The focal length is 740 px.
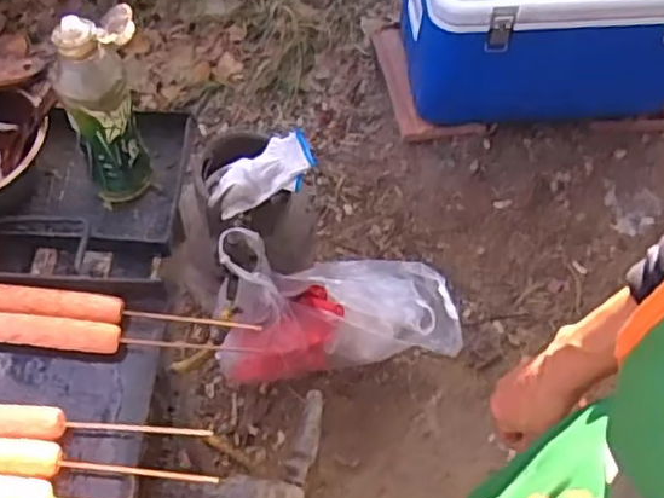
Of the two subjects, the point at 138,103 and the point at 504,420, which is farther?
the point at 138,103

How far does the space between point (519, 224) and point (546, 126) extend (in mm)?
239

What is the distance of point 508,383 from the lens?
2.128 feet

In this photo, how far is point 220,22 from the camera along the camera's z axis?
1.77m

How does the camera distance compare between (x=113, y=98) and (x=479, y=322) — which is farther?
(x=479, y=322)

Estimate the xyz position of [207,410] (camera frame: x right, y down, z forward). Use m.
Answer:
(-0.226, 0.287, 1.342)

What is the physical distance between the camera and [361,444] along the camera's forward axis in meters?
1.34

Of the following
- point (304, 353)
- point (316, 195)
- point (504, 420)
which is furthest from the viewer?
point (316, 195)

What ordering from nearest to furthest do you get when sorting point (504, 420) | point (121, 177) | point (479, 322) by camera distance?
point (504, 420) → point (121, 177) → point (479, 322)

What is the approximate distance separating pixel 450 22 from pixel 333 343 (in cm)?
61.0

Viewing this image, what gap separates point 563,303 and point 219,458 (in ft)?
2.28

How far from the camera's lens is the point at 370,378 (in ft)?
4.57

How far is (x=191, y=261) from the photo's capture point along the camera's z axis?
4.090ft

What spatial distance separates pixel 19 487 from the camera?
1.926ft

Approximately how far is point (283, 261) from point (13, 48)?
1.11 meters

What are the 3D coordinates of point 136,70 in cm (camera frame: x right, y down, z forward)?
(-46.5, -42.3, 168.5)

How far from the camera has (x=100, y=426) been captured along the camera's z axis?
0.63 m

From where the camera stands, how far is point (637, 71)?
4.784 feet

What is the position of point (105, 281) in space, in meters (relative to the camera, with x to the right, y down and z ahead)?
(-0.211, 0.030, 0.675)

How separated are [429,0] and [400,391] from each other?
27.83 inches

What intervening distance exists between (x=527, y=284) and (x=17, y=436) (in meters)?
1.08

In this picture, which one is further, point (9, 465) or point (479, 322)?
point (479, 322)

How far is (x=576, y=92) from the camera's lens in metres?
1.52
